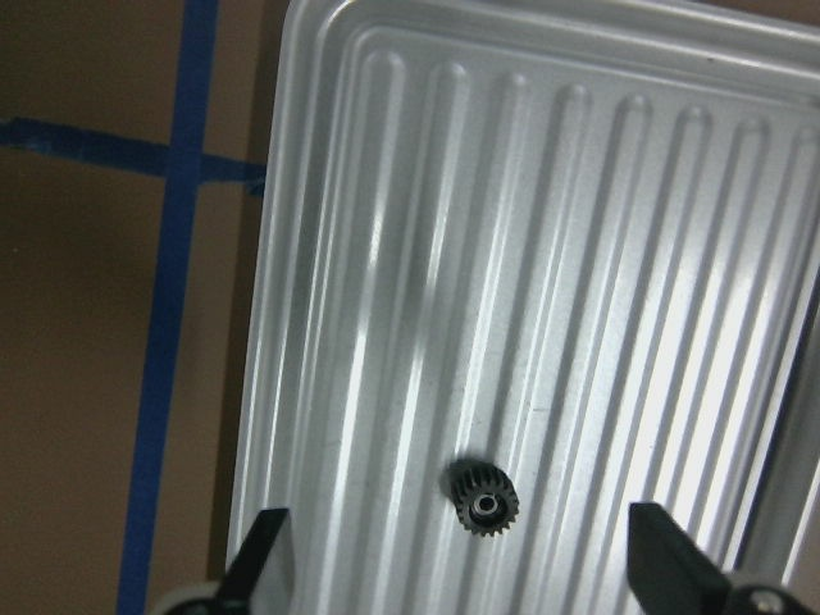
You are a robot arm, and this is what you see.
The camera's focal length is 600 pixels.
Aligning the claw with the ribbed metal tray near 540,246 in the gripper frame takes 3 centimetres to the right and 7 centimetres up.
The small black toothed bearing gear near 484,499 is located 5 centimetres from the end effector's fingertips.
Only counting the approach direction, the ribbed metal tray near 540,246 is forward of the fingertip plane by 5 centimetres.
